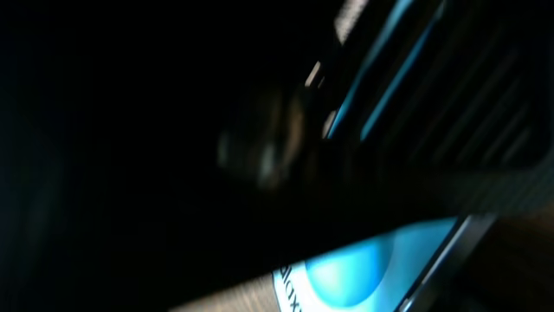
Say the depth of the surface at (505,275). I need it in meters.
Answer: 0.075
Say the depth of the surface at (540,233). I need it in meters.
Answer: 0.071
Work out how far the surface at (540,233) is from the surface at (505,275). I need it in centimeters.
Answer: 1.4
